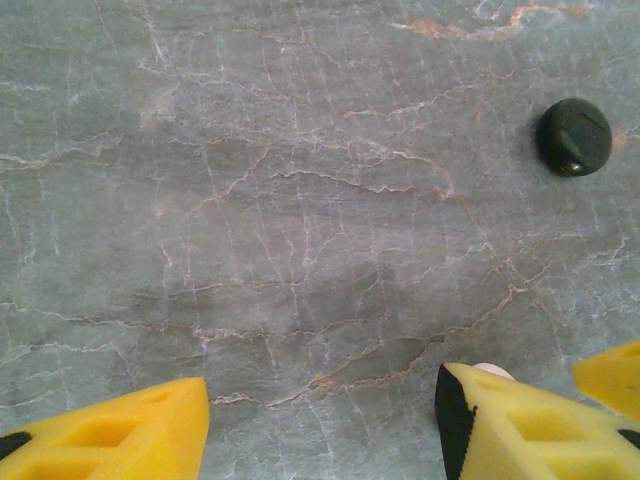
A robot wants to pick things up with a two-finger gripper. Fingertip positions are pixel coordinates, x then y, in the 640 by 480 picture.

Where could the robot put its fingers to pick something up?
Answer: [[541, 91], [585, 192]]

